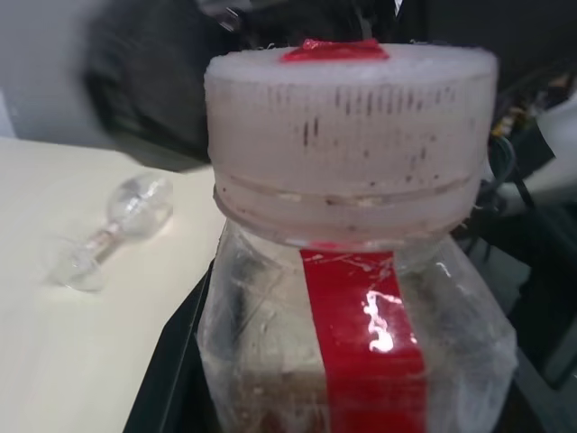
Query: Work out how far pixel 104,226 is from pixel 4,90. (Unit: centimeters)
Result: I'd say 51 centimeters.
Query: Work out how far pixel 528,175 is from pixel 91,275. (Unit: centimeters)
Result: I'd say 41 centimeters.
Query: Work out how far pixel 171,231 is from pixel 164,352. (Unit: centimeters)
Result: I'd say 39 centimeters.
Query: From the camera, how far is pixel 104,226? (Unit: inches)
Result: Close to 17 inches.
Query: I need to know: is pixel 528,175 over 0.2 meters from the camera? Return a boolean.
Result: true
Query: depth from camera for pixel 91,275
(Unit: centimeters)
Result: The camera is 36 centimeters from pixel 91,275.
